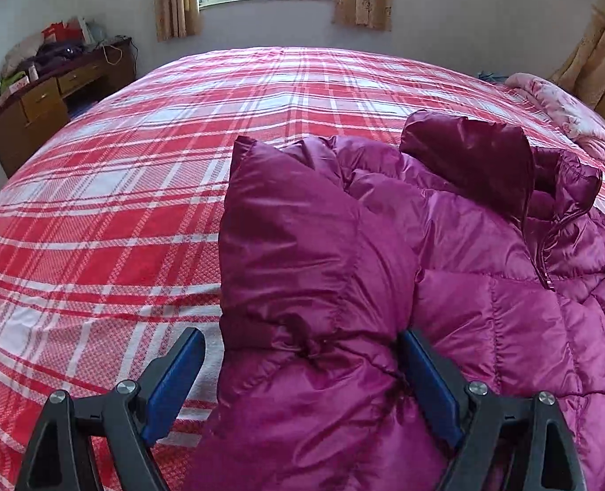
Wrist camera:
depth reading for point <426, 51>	54.2 inches
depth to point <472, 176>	6.7 inches
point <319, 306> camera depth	3.5 inches
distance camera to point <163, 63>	60.4 inches
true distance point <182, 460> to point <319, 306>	3.7 inches
